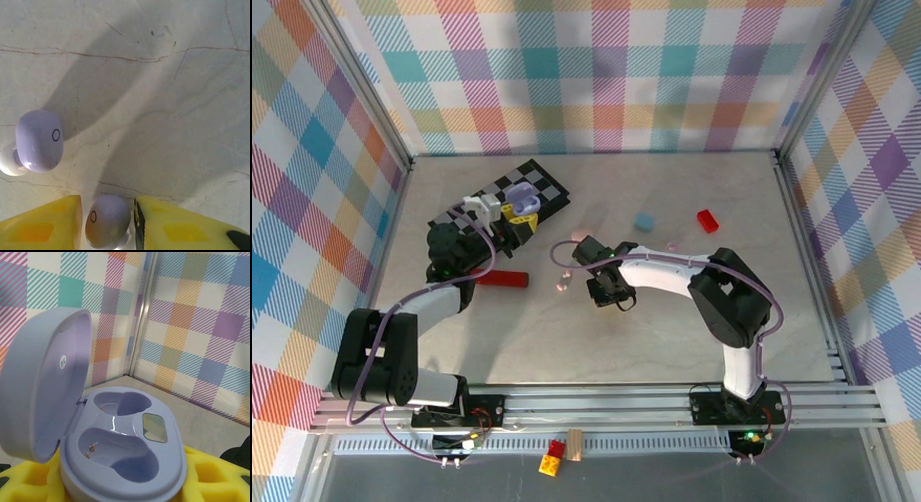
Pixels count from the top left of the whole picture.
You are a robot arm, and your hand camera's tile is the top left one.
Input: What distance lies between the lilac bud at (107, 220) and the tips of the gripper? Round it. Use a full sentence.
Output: The lilac bud at (107, 220) is located 1 cm from the end effector's fingertips.
